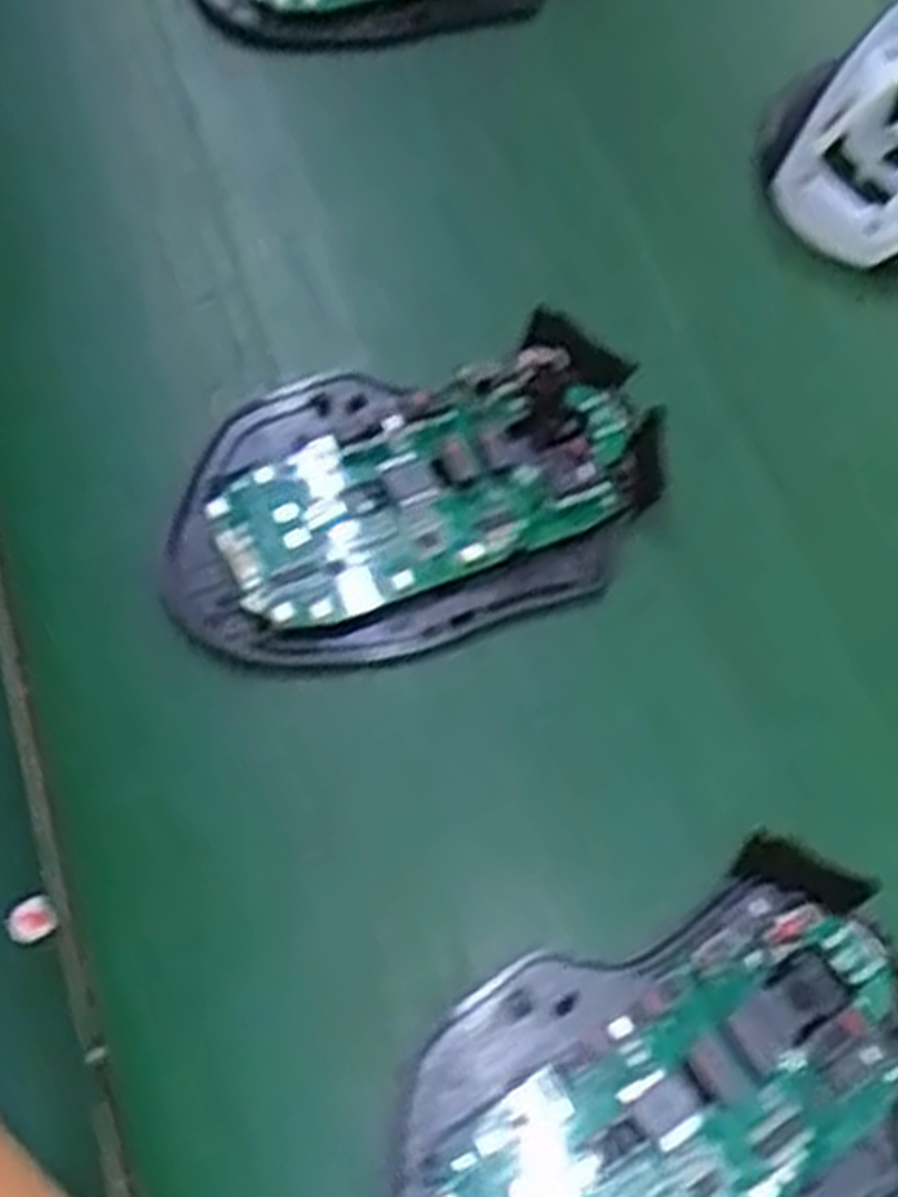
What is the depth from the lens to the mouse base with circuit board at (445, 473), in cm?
35.1
